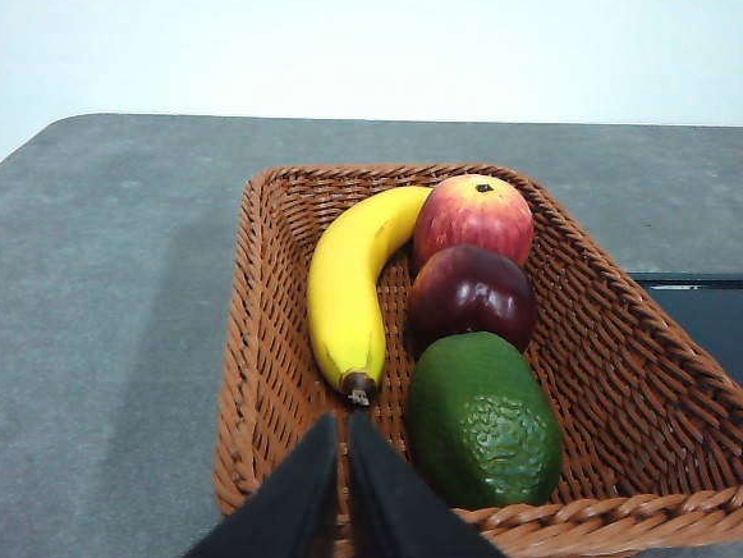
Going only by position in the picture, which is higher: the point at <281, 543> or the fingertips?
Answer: the fingertips
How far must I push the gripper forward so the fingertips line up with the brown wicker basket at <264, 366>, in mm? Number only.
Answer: 104
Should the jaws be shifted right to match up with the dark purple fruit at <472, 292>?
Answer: yes
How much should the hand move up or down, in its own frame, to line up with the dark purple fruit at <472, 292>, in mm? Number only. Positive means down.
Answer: 26
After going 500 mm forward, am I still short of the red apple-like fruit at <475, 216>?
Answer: no
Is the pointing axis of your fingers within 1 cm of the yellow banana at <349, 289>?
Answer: no
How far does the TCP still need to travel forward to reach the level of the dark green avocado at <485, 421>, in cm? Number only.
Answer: 7.5
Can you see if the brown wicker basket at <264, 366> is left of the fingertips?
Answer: yes
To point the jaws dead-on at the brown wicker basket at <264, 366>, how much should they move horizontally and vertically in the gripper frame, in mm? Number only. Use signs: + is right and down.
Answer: -33, 40
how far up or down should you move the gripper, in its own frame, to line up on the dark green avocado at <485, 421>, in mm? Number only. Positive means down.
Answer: 47
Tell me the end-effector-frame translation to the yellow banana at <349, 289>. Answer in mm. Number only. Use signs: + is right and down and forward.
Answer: 2, 31, 168
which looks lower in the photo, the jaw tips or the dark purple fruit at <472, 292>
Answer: the jaw tips
